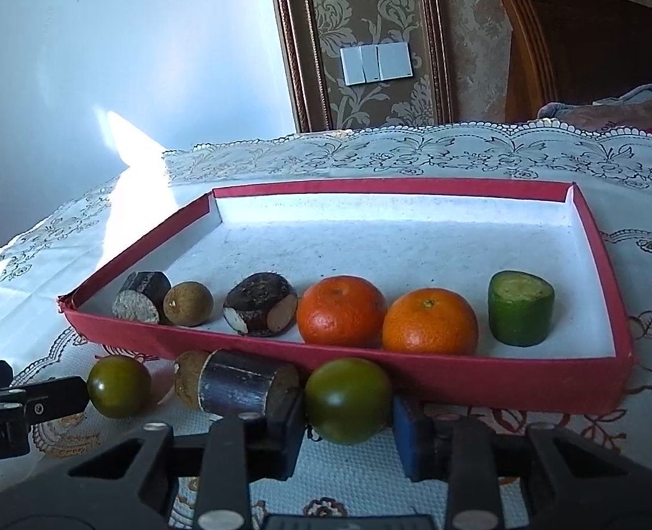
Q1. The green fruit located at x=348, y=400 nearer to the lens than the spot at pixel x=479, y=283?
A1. Yep

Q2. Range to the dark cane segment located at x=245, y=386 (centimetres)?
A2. 16

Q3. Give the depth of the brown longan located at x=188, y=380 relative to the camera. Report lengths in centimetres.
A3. 19

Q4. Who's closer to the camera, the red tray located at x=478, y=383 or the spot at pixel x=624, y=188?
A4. red tray located at x=478, y=383

